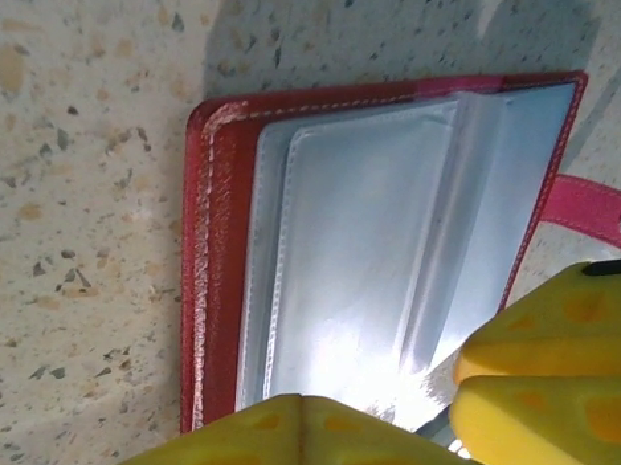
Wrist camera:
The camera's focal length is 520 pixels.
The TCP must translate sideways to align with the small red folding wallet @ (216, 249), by 1.5 cm to the left.
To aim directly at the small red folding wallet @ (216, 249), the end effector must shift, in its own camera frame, up.
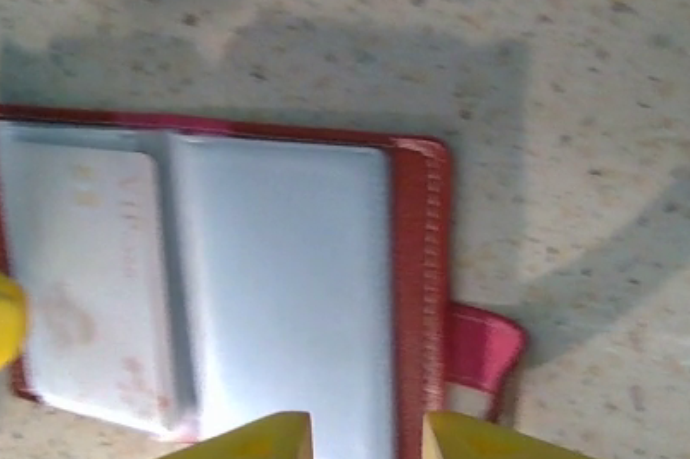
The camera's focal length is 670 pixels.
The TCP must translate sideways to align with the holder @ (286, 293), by 1.9 cm to the left.
